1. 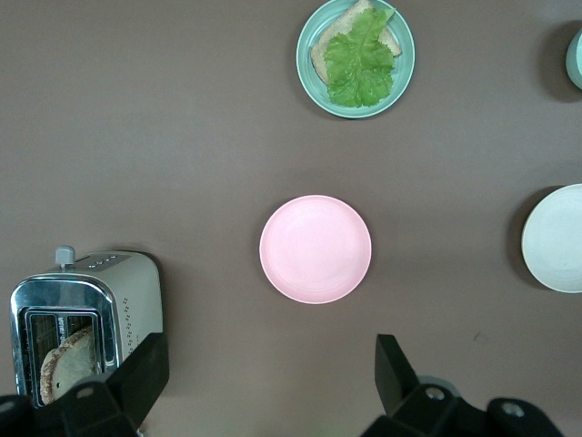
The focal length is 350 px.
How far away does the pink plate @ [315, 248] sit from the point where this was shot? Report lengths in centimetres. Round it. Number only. 65
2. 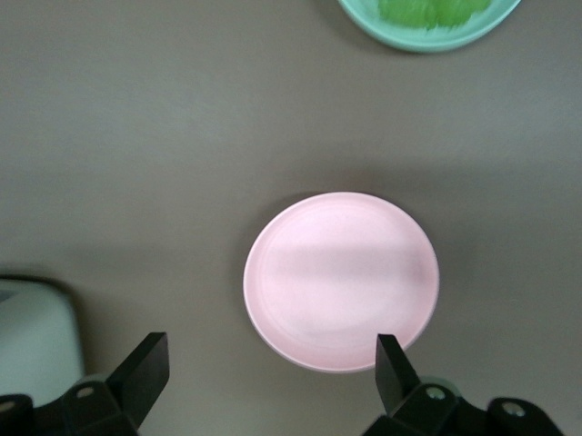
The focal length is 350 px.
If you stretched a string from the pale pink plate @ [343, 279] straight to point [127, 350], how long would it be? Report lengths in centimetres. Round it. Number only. 26
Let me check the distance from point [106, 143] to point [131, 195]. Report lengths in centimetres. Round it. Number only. 6
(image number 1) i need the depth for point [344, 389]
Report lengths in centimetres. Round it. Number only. 69
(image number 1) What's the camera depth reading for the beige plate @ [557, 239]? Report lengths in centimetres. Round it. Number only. 64
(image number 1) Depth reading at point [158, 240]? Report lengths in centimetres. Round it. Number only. 65
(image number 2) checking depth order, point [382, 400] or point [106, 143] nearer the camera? point [382, 400]
